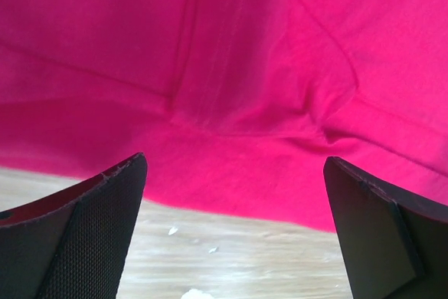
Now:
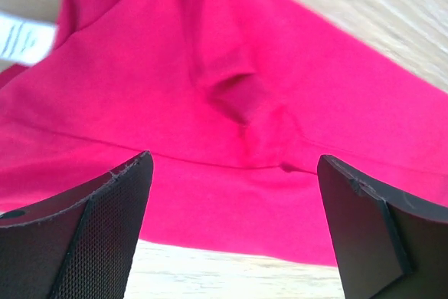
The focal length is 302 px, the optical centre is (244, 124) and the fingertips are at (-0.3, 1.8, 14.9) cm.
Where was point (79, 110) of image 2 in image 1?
[70, 25]
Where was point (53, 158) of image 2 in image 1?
[41, 96]
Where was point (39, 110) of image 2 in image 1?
[16, 22]
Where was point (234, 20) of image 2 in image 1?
out of view
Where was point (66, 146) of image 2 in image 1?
[55, 79]
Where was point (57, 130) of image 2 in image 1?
[43, 54]
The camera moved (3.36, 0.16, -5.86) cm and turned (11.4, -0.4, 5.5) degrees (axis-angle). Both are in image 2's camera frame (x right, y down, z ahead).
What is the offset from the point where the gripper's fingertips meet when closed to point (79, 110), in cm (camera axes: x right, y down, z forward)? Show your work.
Match in image 1: (70, 25)
Lens distortion: small
Without the rotation = (70, 25) rotated by (-11.4, 0.4, -5.5) degrees = (74, 104)
Parallax in y = 104 − 110 = -6 px, too small to triangulate
Depth ≈ 19.6 cm
Right of the camera = (x − centre x) × depth / focal length = (79 − 244) × 19.6 / 302 = -10.7 cm
Down from the camera = (y − centre y) × depth / focal length = (110 − 124) × 19.6 / 302 = -0.9 cm
From the fingertips = (right, down, depth) − fingertips = (-10.7, -0.9, 19.6) − (-0.3, 1.8, 14.9) = (-10.4, -2.7, 4.7) cm
Between the fingers? no
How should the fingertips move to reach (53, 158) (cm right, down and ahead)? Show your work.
Match in image 1: (41, 96)
Lens distortion: small
Without the rotation = (41, 96) rotated by (-11.4, 0.4, -5.5) degrees = (44, 176)
Parallax in y = 176 − 158 = 18 px
Pixels from centre = 176 − 124 = 52 px
Depth = (focal length × move down − pixels from centre × move ahead) / parallax = (302 × 0.16 − 52 × (-5.86)) / 18 = (48.32 − (-304.72)) / 18 = 353.04 / 18 = 19.6 cm
Right of the camera ≈ -12.6 cm
Down from the camera ≈ 2.2 cm
From the fingertips = (right, down, depth) − fingertips = (-12.6, 2.2, 19.6) − (-0.3, 1.8, 14.9) = (-12.3, 0.4, 4.7) cm
Between the fingers? no
